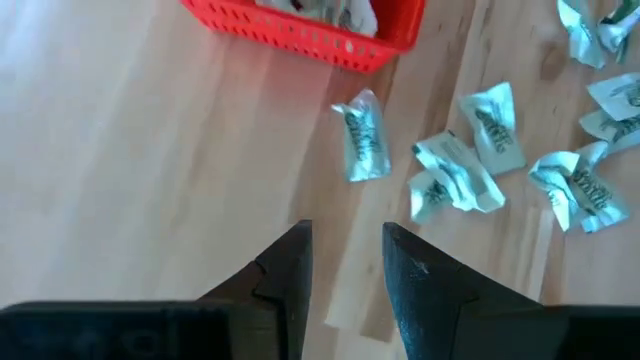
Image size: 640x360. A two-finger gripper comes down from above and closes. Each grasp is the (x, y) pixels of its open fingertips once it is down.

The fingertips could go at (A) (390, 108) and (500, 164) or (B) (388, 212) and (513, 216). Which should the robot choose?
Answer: B

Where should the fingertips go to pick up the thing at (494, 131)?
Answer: [[468, 224], [509, 134]]

